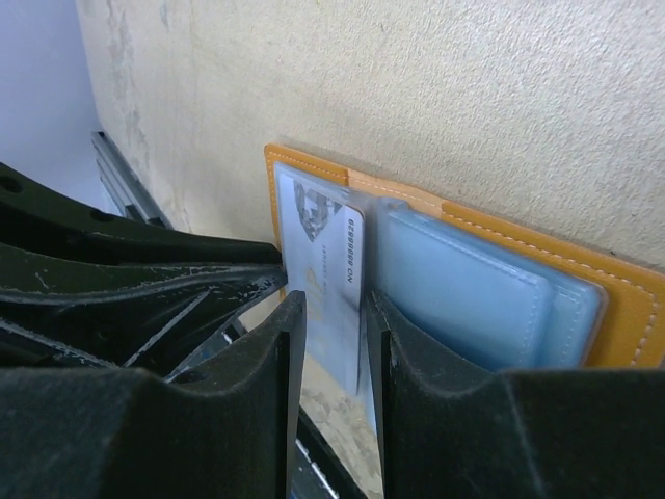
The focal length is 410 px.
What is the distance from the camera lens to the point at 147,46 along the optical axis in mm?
308

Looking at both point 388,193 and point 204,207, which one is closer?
point 388,193

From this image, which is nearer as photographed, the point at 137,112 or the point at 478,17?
the point at 478,17

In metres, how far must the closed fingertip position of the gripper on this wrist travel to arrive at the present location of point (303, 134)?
0.070

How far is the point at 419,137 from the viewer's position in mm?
121

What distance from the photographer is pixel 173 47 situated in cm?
26.6

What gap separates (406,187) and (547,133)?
46 millimetres

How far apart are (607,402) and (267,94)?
0.598ft

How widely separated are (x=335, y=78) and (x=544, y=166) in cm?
8.3

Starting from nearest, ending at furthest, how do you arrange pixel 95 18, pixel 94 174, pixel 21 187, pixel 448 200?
pixel 448 200
pixel 21 187
pixel 95 18
pixel 94 174

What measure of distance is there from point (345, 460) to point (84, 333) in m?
0.143

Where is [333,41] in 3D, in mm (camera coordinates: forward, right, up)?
(141, -2, 74)

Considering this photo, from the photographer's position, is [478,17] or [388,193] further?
[388,193]

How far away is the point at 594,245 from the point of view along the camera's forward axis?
0.294 ft

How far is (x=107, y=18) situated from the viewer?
38.3cm

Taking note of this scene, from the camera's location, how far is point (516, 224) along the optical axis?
103 millimetres

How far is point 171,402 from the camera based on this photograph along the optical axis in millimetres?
40

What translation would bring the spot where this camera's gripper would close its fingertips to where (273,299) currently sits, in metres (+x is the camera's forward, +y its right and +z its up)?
(0.091, -0.037, -0.011)

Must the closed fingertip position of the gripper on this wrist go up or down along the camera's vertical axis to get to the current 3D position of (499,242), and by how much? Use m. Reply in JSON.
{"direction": "up", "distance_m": 0.019}

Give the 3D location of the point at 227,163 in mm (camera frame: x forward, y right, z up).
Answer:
(242, -67, 54)

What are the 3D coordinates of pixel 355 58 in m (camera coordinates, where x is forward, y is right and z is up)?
(0.134, 0.005, 0.065)

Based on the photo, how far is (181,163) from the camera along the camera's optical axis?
314 millimetres

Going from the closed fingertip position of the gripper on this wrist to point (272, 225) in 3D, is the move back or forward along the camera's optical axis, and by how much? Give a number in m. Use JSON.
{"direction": "forward", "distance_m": 0.064}

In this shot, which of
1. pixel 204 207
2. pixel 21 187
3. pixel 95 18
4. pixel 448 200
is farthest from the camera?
pixel 95 18

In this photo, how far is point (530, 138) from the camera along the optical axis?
0.095 metres

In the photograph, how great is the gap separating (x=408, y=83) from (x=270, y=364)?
0.289 ft
